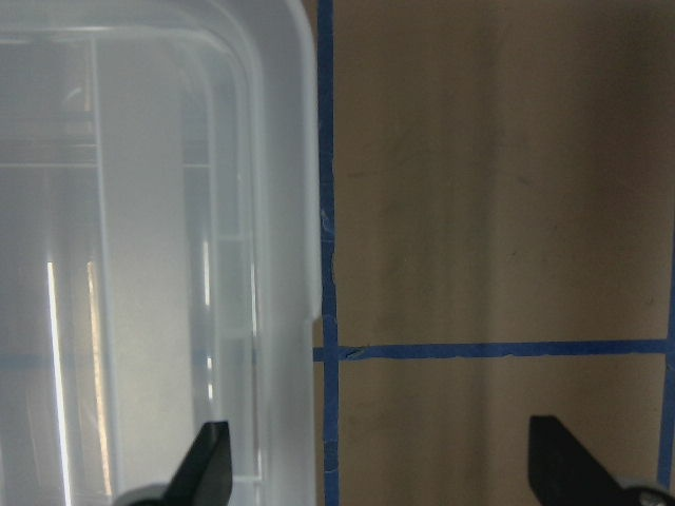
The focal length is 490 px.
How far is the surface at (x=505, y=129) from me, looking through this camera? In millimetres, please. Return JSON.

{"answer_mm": 320}

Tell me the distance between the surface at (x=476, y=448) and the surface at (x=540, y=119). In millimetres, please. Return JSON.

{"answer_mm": 228}

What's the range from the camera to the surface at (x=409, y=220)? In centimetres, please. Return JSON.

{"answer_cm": 32.5}

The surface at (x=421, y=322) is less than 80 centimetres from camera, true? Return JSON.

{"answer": true}

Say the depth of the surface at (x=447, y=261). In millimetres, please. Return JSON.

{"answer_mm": 329}

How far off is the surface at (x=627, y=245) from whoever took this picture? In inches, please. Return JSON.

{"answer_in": 13.0}

